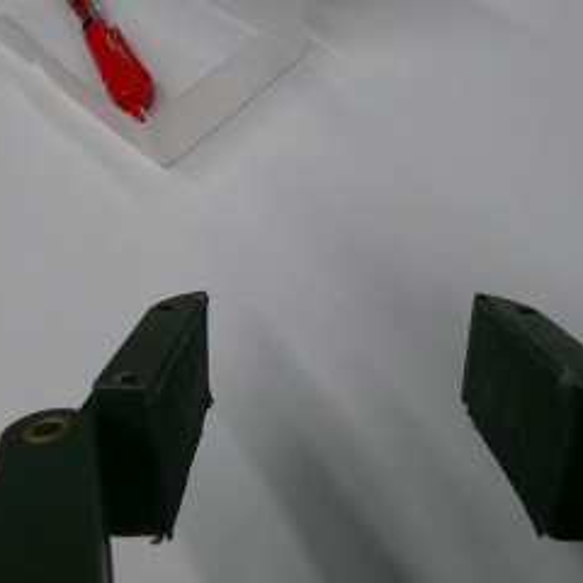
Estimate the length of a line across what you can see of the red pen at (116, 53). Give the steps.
Actual size ≈ 1.5 cm
Edges: (96, 67), (129, 46)
Apparent size = √((129 − 96)² + (67 − 46)²) = 39 px
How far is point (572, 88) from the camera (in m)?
0.163
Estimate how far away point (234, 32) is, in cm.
20.0
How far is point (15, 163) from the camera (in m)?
0.186
